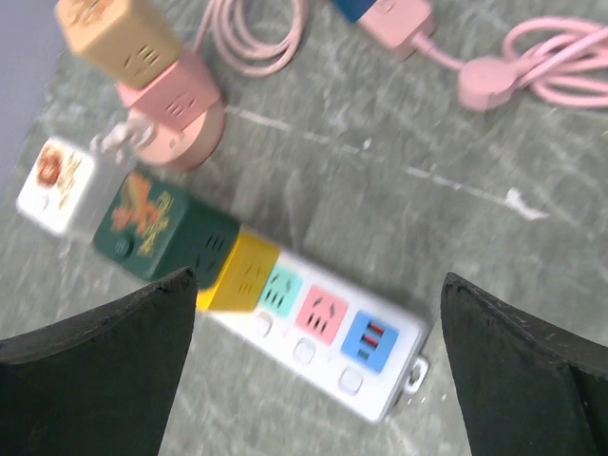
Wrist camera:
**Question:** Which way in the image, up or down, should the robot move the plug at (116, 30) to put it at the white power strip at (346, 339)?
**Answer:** down

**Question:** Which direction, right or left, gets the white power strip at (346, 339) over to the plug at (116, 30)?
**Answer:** left

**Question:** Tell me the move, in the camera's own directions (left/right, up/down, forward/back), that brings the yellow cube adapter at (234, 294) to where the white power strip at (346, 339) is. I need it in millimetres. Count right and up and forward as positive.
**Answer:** 82, -34, 2

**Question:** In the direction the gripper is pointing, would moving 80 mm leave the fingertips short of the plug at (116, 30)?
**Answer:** Yes

